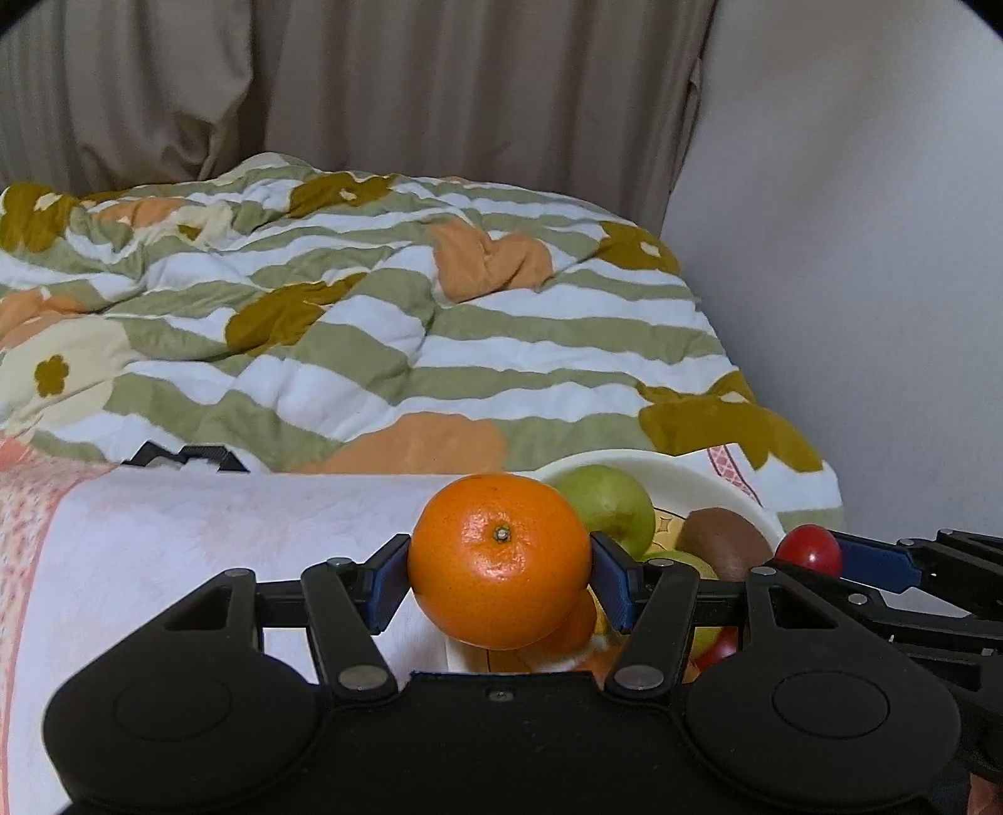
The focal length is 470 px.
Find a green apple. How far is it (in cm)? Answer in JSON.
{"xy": [611, 502], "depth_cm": 20.3}
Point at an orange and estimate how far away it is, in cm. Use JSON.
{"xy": [499, 555], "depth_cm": 12.4}
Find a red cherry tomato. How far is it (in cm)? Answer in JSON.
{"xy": [809, 547], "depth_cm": 14.8}
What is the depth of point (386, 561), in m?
0.123
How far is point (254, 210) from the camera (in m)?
0.762
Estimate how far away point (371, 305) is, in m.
0.572
